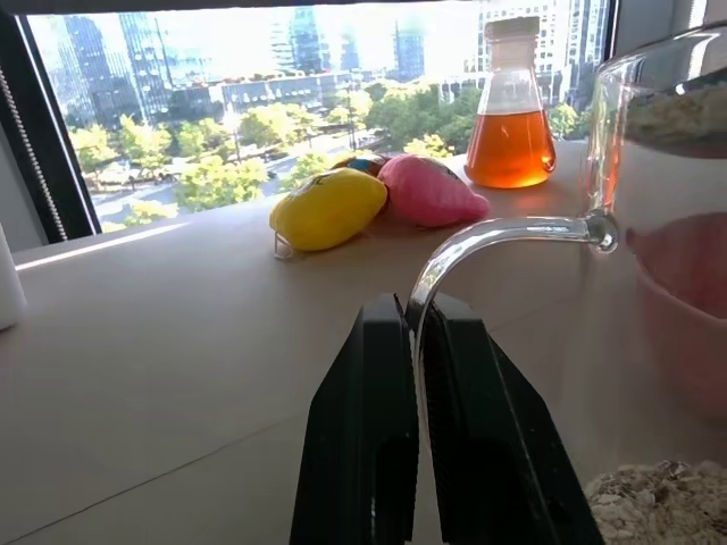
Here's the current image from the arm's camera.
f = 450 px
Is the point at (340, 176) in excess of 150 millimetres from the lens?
yes

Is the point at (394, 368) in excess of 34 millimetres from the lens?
yes

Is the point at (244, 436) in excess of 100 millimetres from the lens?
yes

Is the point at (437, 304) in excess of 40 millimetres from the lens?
yes

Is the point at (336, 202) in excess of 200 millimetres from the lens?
yes

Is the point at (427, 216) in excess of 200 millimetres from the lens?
yes

